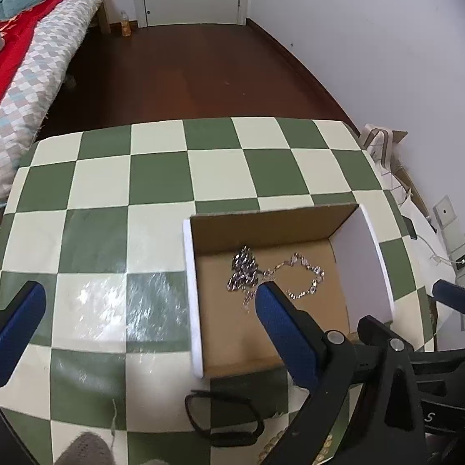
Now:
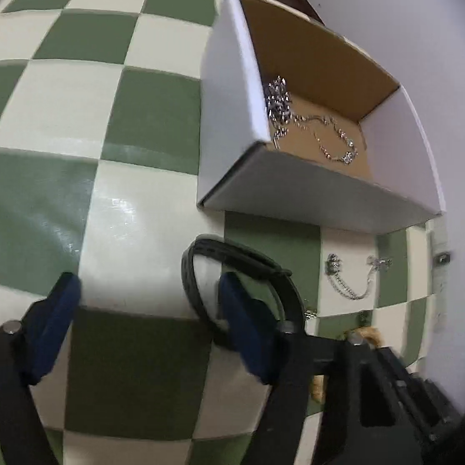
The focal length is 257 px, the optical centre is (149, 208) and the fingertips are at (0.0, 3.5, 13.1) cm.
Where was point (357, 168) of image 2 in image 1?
[324, 290]
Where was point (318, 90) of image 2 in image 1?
[282, 239]
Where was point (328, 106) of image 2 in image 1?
[297, 241]
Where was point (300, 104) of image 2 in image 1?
[269, 255]
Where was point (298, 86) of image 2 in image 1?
[264, 243]
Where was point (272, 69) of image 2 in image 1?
[237, 243]
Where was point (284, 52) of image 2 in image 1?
[243, 233]
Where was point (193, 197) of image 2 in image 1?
[188, 369]
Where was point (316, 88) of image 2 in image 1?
[281, 235]
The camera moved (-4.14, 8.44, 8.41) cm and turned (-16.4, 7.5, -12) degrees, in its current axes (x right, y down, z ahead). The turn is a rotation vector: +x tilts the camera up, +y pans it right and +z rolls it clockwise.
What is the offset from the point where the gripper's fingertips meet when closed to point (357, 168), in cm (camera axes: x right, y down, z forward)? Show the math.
Same point in image 1: (324, 290)
Lens distortion: too large to triangulate
Depth by eye ≈ 16.3 cm
Right of the camera ≈ 17.8 cm
Down from the camera ≈ -3.4 cm
From the fingertips = (right, down, depth) − fingertips = (17.8, -3.4, 16.3) − (0.0, 3.5, 13.1) = (17.8, -6.9, 3.2) cm
If I closed now, would that point be between the fingertips? no
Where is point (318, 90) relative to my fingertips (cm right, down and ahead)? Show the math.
Same point in image 1: (282, 239)
Lens distortion: too large to triangulate
Depth by eye ≈ 16.2 cm
Right of the camera ≈ 14.2 cm
Down from the camera ≈ -9.9 cm
From the fingertips = (right, down, depth) − fingertips = (14.2, -9.9, 16.2) − (0.0, 3.5, 13.1) = (14.2, -13.4, 3.1) cm
If I closed now, would that point be between the fingertips? no
